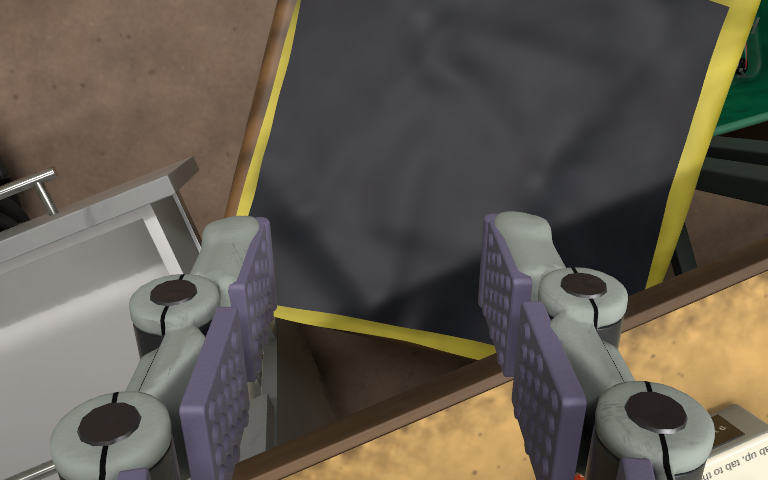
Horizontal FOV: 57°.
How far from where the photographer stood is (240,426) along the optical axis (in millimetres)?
117

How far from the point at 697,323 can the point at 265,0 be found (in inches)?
33.42

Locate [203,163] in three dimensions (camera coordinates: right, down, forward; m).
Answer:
(-0.281, -0.119, 1.108)

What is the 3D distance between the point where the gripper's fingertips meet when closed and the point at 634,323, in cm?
32.3

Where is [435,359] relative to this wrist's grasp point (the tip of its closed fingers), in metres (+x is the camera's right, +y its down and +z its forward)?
(0.090, 0.194, 1.091)

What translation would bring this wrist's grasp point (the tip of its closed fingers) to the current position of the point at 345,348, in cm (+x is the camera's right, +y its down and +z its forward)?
(-6.4, 17.1, 106.3)

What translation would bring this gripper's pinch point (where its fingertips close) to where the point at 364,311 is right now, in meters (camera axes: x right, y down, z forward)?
(-0.014, 0.044, 0.421)

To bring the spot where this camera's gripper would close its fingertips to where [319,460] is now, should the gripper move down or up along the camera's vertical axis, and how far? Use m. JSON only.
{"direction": "down", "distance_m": 0.115}

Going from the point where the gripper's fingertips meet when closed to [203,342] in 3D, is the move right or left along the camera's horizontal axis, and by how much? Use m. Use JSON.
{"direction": "left", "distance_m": 0.027}

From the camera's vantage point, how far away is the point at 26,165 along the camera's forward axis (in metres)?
1.071

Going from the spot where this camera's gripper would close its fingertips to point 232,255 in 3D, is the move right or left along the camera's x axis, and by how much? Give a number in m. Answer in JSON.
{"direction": "left", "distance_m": 0.027}

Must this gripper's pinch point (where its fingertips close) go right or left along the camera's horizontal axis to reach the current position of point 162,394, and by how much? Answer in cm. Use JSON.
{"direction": "left", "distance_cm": 3.1}

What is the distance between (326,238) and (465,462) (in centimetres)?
20.5

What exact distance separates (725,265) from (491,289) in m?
0.350

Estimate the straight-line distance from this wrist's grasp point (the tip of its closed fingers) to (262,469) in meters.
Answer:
0.307

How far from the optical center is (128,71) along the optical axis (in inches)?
41.95

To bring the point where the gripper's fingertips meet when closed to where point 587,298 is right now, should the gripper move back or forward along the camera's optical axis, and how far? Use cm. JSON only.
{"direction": "back", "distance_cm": 2.1}

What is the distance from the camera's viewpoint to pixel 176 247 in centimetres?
68.3

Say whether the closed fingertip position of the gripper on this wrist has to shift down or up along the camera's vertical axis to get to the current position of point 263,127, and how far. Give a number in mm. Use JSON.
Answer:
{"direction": "up", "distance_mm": 96}

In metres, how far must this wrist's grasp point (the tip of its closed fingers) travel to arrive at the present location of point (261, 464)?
0.313
